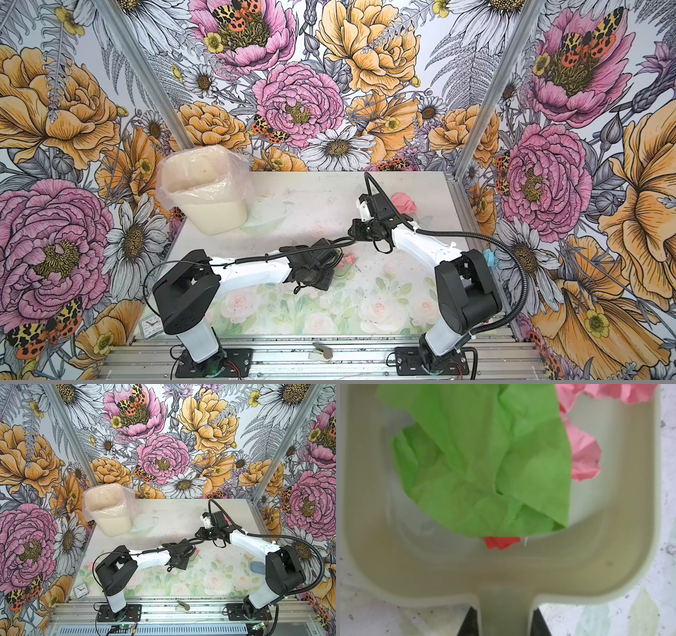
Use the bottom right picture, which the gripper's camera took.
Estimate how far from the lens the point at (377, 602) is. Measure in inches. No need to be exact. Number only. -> 4
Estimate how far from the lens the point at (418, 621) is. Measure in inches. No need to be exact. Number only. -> 4
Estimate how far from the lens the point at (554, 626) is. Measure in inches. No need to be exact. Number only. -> 5
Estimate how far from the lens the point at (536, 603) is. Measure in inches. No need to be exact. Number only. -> 3
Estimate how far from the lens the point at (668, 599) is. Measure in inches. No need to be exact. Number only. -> 5
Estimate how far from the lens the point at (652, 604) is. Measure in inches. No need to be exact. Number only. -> 5
